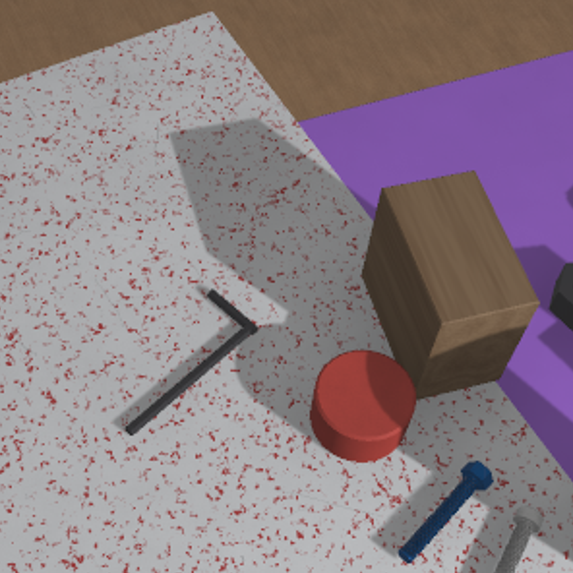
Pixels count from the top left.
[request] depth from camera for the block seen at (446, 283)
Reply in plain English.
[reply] The camera is separated from the block seen at (446, 283) by 42.4 cm.
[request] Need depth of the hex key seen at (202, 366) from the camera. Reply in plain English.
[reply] From the lens, the hex key seen at (202, 366) is about 46.8 cm away.
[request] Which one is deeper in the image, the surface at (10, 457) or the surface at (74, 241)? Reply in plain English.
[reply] Between the surface at (10, 457) and the surface at (74, 241), the one that lies farther from the camera is the surface at (74, 241).
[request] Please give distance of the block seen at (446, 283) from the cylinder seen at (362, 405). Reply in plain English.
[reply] A straight line from the block seen at (446, 283) to the cylinder seen at (362, 405) would be 6.6 cm long.
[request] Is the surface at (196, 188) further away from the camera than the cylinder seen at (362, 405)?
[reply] Yes.
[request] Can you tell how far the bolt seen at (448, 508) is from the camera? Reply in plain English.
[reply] As far as I can tell, the bolt seen at (448, 508) is 43.2 cm from the camera.
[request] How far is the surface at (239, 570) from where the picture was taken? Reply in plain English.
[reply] The distance between the lens and the surface at (239, 570) is 42.0 cm.
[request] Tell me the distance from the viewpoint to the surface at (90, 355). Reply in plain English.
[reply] Relative to the camera, the surface at (90, 355) sits at a depth of 47.3 cm.
